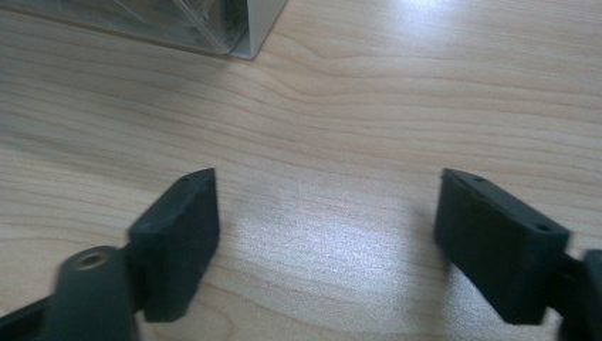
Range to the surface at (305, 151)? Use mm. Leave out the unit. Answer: 121
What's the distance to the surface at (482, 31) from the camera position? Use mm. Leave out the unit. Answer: 153
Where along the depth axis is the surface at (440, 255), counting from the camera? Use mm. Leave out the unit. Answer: 101
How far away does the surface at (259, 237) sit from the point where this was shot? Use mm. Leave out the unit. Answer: 104
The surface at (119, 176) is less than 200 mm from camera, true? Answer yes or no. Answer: yes
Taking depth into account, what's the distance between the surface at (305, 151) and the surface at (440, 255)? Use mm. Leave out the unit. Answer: 60
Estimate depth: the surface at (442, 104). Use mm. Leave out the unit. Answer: 131
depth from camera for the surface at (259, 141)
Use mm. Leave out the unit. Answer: 123
